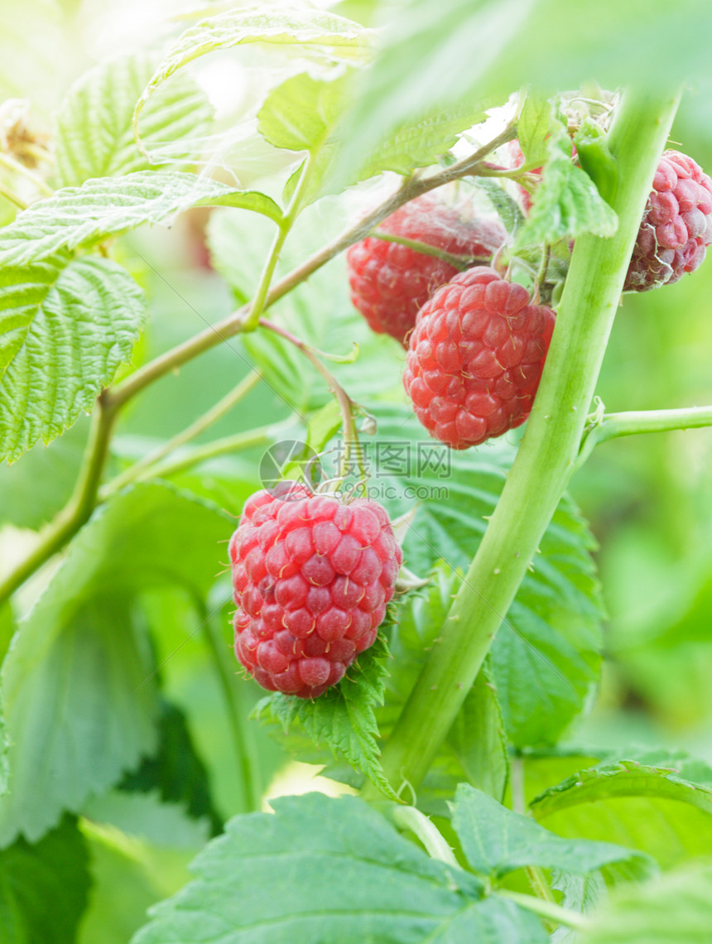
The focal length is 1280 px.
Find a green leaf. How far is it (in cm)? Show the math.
Pixel: (544, 594)
Endpoints: (391, 405), (584, 705)
Size in the image = √((584 - 391)² + (705 - 405)²) = 357 px
Physical size ≈ 5.5 cm
Depth = focal length × physical size / size in the image = 1280 × 5.5 / 357 = 19.7 cm
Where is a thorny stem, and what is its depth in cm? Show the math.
Pixel: (535, 450)
Endpoints: (416, 784), (671, 95)
Size in the image = √((671 - 416)² + (784 - 95)²) = 735 px
Physical size ≈ 8.7 cm
Depth = focal length × physical size / size in the image = 1280 × 8.7 / 735 = 15.2 cm
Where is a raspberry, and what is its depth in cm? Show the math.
Pixel: (309, 585)
Endpoints: (288, 693), (326, 494)
Size in the image = √((326 - 288)² + (693 - 494)²) = 203 px
Physical size ≈ 2.5 cm
Depth = focal length × physical size / size in the image = 1280 × 2.5 / 203 = 15.8 cm
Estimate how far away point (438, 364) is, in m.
0.16
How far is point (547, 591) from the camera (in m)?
0.20
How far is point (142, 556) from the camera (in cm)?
21.3
